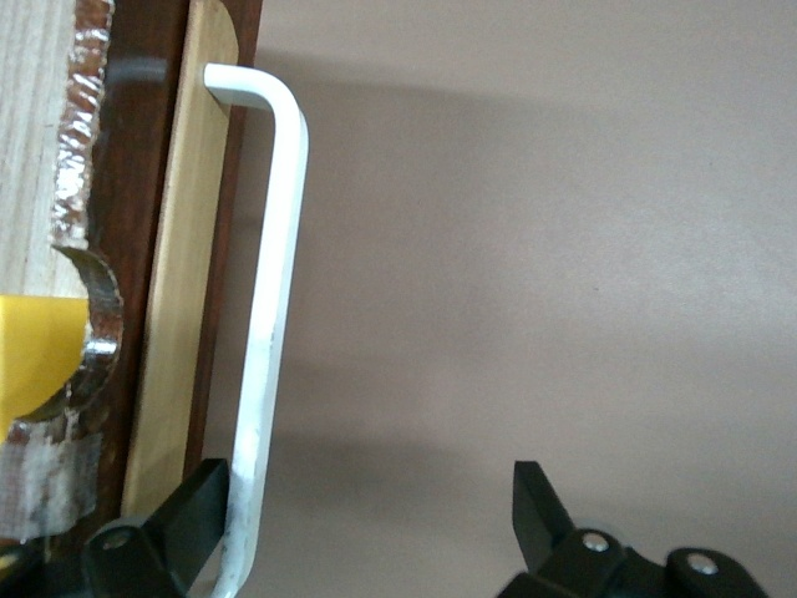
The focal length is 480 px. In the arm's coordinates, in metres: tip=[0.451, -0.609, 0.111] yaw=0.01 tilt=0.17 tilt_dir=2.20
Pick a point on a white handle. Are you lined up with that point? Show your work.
White handle: at (239, 86)
Spot straight below the gripper: (405, 418)
Offset right in the image ≈ -0.036 m
Offset up in the image ≈ 0.130 m
Image right, in the arm's axes = (cos(yaw), sin(yaw)) = (cos(0.01), sin(0.01)) = (1.000, 0.010)
Image up, in the arm's axes = (-sin(yaw), cos(yaw)) = (-0.010, 1.000)
Move = offset right * image right + offset up * image up = -0.036 * (1.000, 0.010) + 0.130 * (-0.010, 1.000) = (-0.037, 0.130) m
New position = tip + move = (0.451, -0.609) + (-0.037, 0.130) = (0.414, -0.479) m
Length of the move = sqrt((-0.037)^2 + 0.130^2) = 0.135 m
Lined up (within 0.02 m)? 0.135 >= 0.02, so no
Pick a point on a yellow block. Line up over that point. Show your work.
Yellow block: at (42, 329)
Spot straight below the gripper: (405, 418)
Offset right in the image ≈ -0.077 m
Offset up in the image ≈ 0.056 m
Image right, in the arm's axes = (cos(yaw), sin(yaw)) = (cos(0.01), sin(0.01)) = (1.000, 0.010)
Image up, in the arm's axes = (-sin(yaw), cos(yaw)) = (-0.010, 1.000)
Move = offset right * image right + offset up * image up = -0.077 * (1.000, 0.010) + 0.056 * (-0.010, 1.000) = (-0.078, 0.055) m
New position = tip + move = (0.451, -0.609) + (-0.078, 0.055) = (0.373, -0.554) m
Length of the move = sqrt((-0.078)^2 + 0.055^2) = 0.095 m
Lined up already (within 0.02 m)? 0.095 >= 0.02, so no
